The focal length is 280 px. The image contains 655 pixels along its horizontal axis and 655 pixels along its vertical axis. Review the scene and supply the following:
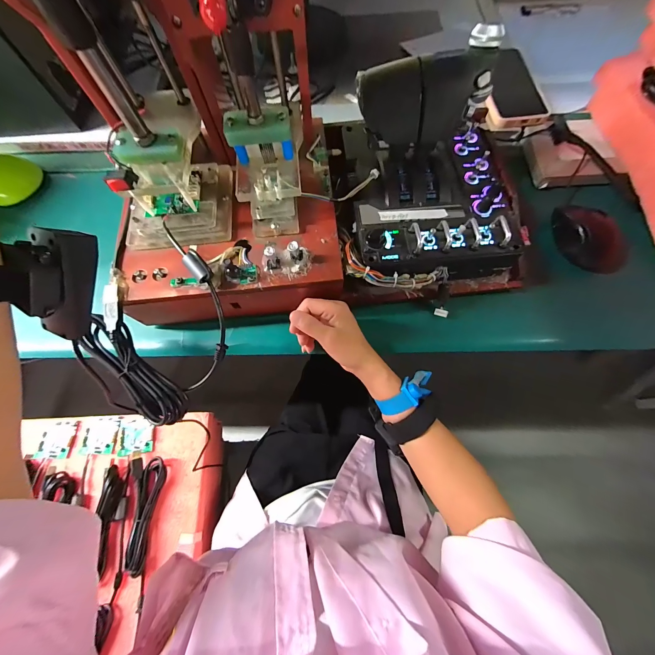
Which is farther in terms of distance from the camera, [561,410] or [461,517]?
[561,410]

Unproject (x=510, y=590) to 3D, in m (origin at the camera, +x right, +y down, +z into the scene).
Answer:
(0.138, 0.198, 0.213)

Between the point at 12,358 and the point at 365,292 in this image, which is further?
the point at 365,292

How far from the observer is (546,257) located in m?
0.380

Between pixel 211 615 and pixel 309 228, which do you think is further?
pixel 309 228

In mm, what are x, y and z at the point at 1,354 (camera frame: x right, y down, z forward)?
(-199, 16, 173)

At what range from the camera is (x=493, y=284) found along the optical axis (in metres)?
0.355

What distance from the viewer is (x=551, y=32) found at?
0.522m

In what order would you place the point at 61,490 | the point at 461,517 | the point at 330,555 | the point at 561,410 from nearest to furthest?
the point at 330,555 → the point at 461,517 → the point at 61,490 → the point at 561,410

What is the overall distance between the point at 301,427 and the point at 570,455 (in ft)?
3.962

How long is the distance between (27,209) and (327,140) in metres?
0.491

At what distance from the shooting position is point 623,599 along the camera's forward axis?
3.289 ft

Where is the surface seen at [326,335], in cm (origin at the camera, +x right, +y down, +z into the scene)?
(-0.1, 0.9, 29.1)

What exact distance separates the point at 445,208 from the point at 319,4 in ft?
1.688

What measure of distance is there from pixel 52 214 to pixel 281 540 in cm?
60.5

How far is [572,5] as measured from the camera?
560 mm

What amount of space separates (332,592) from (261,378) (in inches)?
34.14

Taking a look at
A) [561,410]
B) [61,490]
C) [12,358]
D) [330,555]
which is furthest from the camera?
[561,410]

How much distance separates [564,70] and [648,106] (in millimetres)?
182

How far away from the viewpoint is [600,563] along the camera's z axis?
41.58 inches

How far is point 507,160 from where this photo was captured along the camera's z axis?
17.58 inches

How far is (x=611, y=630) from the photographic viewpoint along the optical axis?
103.3 centimetres

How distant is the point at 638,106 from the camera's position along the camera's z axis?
384 millimetres
